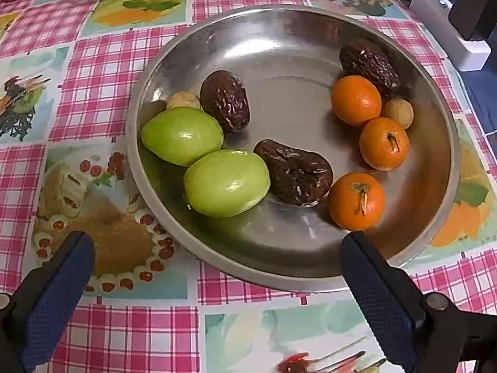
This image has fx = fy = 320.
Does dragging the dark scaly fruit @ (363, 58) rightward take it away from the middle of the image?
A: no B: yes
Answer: B
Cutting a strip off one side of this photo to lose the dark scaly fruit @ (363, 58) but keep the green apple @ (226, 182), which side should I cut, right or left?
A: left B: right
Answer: B
